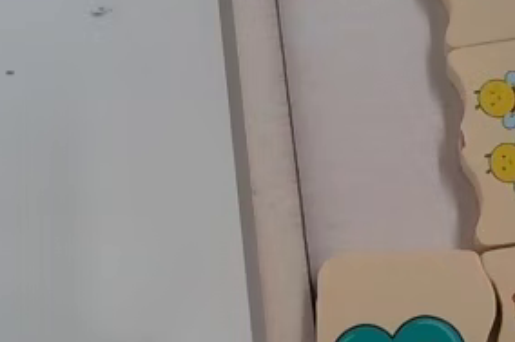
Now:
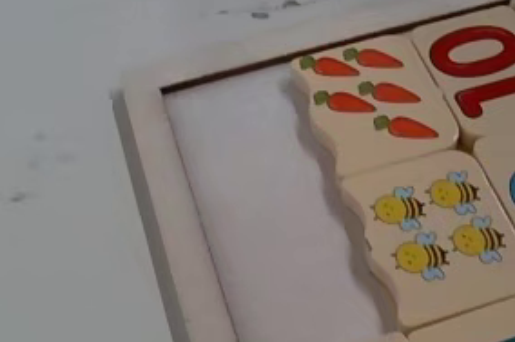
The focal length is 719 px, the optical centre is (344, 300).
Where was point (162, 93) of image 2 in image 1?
out of view
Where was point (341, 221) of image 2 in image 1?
[439, 101]
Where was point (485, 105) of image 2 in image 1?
out of view
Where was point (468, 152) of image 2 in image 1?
out of view
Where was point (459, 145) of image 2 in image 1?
out of view
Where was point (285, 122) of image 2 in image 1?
out of view
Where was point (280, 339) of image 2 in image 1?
[346, 229]
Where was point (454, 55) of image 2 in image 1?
out of view
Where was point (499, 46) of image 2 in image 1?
out of view
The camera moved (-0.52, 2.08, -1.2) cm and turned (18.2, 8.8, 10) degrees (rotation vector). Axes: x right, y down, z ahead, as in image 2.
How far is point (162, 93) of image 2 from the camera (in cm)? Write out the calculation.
Match in image 1: out of view, so can't triangulate
Estimated depth ≈ 16.2 cm
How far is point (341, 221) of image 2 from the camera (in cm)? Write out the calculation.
Match in image 1: (439, 101)
Lens distortion: small
Corrected for the turn = (439, 101) rotated by (-18.2, -8.8, -10) degrees = (311, 331)
Parallax in y = 331 − 221 = 110 px
Pixels from centre = 331 − 300 = 31 px
Depth = (focal length × move down − pixels from centre × move ahead) ÷ parallax = (719 × 2.08 − 31 × (-1.2)) ÷ 110 = (1495.52 − (-37.2)) ÷ 110 = 1532.72 ÷ 110 = 13.9 cm
